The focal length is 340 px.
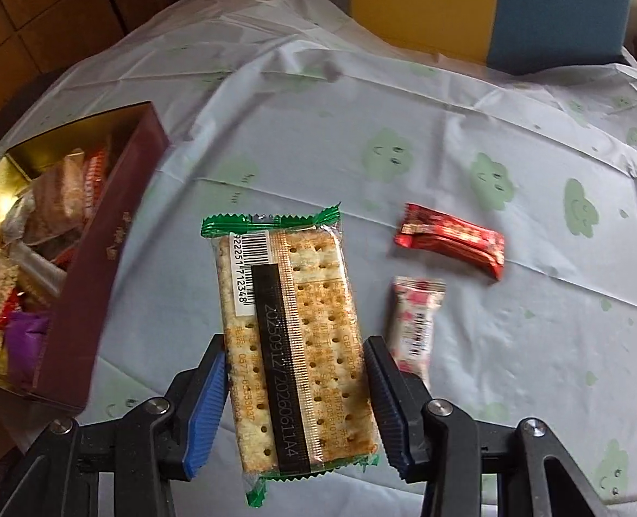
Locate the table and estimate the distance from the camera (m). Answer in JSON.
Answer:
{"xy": [522, 135], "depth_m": 0.278}

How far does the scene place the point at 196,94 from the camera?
0.336m

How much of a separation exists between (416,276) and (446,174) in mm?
100

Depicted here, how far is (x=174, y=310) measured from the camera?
21.0cm

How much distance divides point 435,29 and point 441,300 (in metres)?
0.787

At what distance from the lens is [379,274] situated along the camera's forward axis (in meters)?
0.218

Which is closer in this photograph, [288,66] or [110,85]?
[288,66]

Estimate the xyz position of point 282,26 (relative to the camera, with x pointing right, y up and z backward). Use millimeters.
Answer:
(-52, 368, -436)

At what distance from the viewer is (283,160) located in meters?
0.269

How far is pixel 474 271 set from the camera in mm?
215

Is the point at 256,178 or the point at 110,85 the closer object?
the point at 256,178

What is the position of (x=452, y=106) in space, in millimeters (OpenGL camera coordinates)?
(139, 154, -297)

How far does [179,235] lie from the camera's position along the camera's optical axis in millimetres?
239

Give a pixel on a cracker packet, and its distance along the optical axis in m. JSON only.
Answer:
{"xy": [291, 340], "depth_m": 0.106}

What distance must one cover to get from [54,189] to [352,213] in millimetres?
257

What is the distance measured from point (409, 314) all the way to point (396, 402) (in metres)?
0.113

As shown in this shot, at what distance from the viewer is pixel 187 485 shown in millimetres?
153

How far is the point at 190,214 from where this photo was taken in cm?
24.8

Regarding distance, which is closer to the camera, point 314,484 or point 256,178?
point 314,484
